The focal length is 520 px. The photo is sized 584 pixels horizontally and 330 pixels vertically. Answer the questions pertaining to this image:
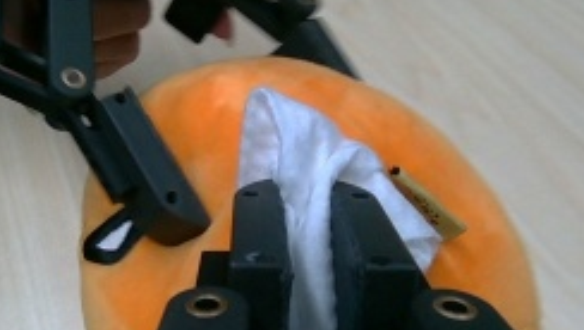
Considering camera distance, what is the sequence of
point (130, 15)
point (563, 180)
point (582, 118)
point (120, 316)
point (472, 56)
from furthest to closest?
point (472, 56), point (582, 118), point (563, 180), point (130, 15), point (120, 316)

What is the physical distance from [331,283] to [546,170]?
0.201 m

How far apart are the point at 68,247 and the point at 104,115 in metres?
0.120

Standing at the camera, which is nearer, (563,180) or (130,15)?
(130,15)

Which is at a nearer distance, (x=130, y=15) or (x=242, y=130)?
(x=242, y=130)

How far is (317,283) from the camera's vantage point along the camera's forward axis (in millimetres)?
89

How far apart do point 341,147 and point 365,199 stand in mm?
21

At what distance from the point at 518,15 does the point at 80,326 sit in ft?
0.995

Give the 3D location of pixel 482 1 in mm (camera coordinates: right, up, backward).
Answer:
(119, 103, -342)

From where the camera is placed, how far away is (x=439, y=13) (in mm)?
333

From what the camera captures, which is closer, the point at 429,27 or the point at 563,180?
the point at 563,180

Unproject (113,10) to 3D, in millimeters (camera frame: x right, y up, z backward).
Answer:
(-62, 54, -179)

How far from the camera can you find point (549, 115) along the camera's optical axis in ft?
0.912

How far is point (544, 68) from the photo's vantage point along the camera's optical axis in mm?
302

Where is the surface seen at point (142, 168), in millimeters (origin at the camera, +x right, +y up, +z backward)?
(-29, -1, -98)

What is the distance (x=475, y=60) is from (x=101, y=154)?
245 mm

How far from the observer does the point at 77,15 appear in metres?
0.127

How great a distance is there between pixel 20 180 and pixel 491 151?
0.742 ft

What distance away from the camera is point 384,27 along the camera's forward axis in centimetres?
32.2

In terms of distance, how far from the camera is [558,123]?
0.902ft

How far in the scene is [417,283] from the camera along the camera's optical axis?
0.073m

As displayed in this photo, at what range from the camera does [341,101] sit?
13.9cm

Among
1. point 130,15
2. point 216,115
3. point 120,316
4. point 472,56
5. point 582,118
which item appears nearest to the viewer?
point 120,316
